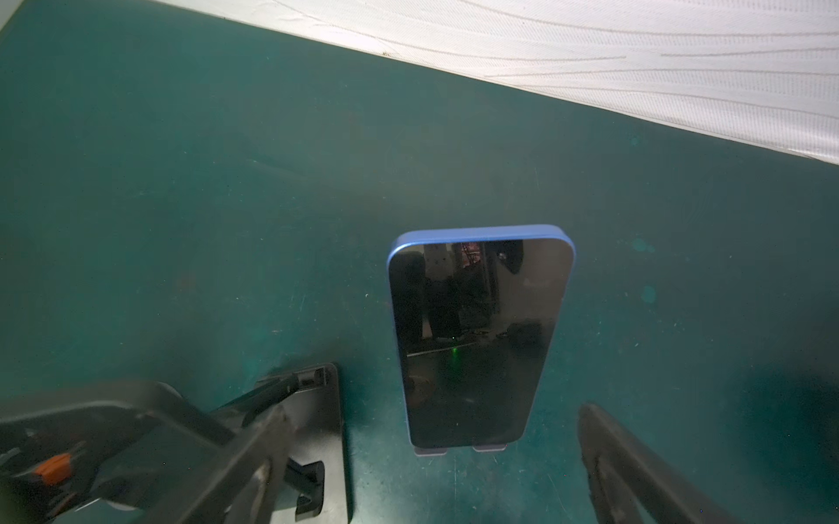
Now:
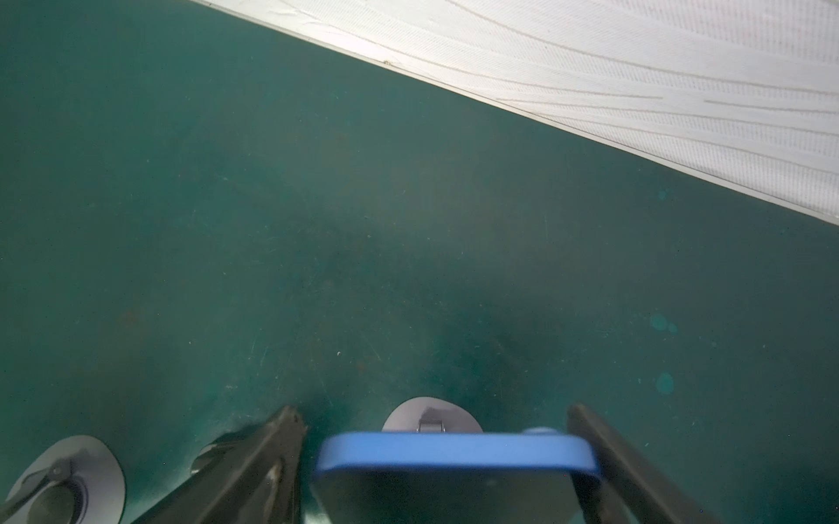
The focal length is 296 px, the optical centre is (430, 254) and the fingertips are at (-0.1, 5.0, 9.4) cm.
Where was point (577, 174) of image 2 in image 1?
[560, 132]
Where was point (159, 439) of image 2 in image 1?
[219, 379]
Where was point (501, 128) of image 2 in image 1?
[491, 100]
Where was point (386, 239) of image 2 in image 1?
[399, 198]
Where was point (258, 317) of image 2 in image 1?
[294, 272]
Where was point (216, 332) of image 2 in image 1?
[259, 287]
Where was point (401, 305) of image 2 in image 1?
[416, 252]
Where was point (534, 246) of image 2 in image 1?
[527, 193]
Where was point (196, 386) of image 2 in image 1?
[247, 333]
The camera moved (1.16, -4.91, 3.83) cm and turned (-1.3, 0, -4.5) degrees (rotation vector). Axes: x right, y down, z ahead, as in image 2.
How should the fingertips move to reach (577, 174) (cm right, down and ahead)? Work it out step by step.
In image 1: (560, 132)
Lens distortion: small, but non-square pixels can throw off triangulation
Estimated depth ≈ 27.5 cm
Right of the camera ≈ 13.6 cm
Down from the camera ≈ -6.9 cm
From the fingertips = (right, down, depth) − fingertips = (13.6, -6.9, 27.5) − (-0.1, 5.0, 9.4) = (13.7, -11.9, 18.1) cm
Would closing now pinch that exact spot? no
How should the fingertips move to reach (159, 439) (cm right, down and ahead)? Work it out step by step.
In image 1: (219, 379)
Lens distortion: small
With the camera's turn undone = (219, 379) rotated by (1.3, 0, 4.5) degrees = (212, 354)
Disparity in y = 354 − 439 = -85 px
Pixels from centre = 354 − 254 = 100 px
Depth = (focal length × move down − pixels from centre × move ahead) ÷ disparity = (296 × (-4.91) − 100 × 3.83) ÷ (-85) = (-1453.36 − 383) ÷ (-85) = -1836.36 ÷ (-85) = 21.6 cm
Right of the camera ≈ -20.0 cm
Down from the camera ≈ 12.8 cm
From the fingertips = (right, down, depth) − fingertips = (-20.0, 12.8, 21.6) − (-0.1, 5.0, 9.4) = (-19.9, 7.8, 12.2) cm
Would closing now pinch that exact spot? no
